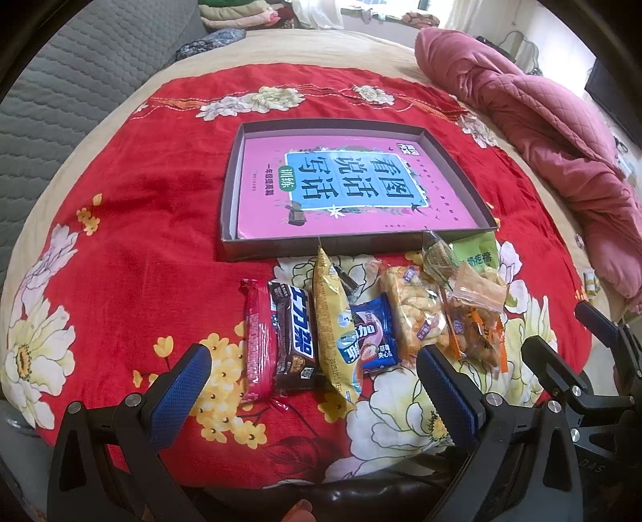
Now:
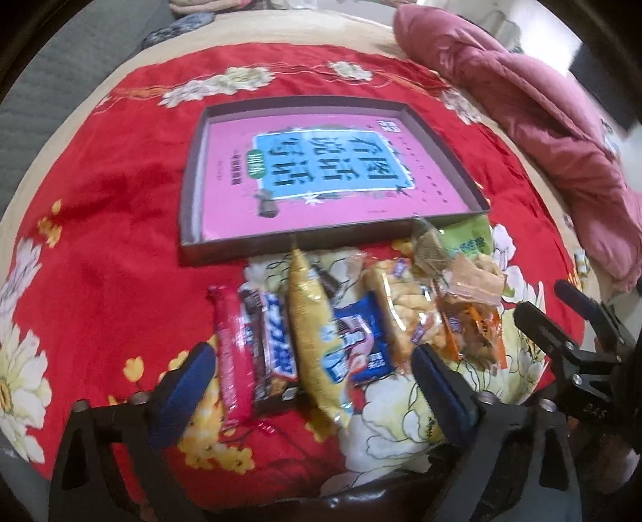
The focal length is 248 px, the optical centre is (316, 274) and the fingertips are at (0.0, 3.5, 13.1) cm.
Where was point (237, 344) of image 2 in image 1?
[264, 327]
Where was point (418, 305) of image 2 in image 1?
[425, 307]
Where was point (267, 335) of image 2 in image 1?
[290, 319]
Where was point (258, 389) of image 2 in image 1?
[279, 365]
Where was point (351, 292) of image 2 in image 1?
[366, 293]
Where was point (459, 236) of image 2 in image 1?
[467, 250]
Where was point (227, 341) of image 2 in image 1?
[255, 325]
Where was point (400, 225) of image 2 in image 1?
[413, 238]
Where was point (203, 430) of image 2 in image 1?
[223, 403]
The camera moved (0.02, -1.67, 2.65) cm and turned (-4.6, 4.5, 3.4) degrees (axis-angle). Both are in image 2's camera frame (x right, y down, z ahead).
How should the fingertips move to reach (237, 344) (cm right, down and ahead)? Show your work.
Same point in image 1: (264, 327)
Lens distortion: too large to triangulate
Depth ~ 14.3 cm
Right of the camera ~ -4.8 cm
Down from the camera ~ 4.3 cm
From the fingertips = (right, down, depth) - fingertips = (-4.8, 4.3, 14.3) - (0.0, 3.5, 13.1) = (-4.8, 0.8, 1.2) cm
Between the fingers? maybe
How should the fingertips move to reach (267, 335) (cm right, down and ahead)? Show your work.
Same point in image 1: (290, 319)
Lens distortion: small
With the camera's turn undone = (290, 319) rotated by (4.6, -4.5, -3.4) degrees = (273, 301)
Parallax in y = 301 - 335 = -34 px
Pixels from centre = 301 - 274 = 27 px
Depth = (focal length * move down - pixels from centre * move ahead) / parallax = (248 * (-1.67) - 27 * 2.65) / (-34) = (-414.16 - 71.55) / (-34) = -485.71 / (-34) = 14.3 cm
Right of the camera = (x - centre x) * depth / focal length = (267 - 316) * 14.3 / 248 = -2.8 cm
Down from the camera = (y - centre y) * depth / focal length = (335 - 274) * 14.3 / 248 = 3.5 cm
From the fingertips = (right, down, depth) - fingertips = (-2.8, 3.5, 14.3) - (0.0, 3.5, 13.1) = (-2.8, 0.0, 1.2) cm
Between the fingers? maybe
